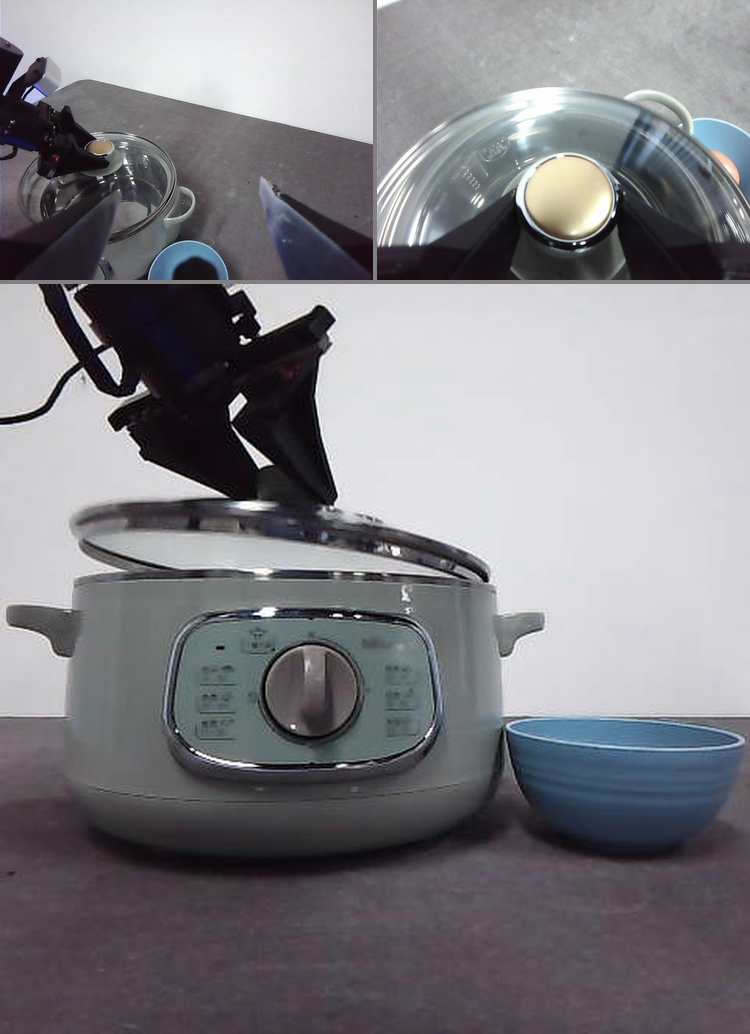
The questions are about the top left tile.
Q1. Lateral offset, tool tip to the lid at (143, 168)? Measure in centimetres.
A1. left by 9.3 centimeters

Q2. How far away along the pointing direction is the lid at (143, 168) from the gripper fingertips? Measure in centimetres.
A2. about 34.2 centimeters

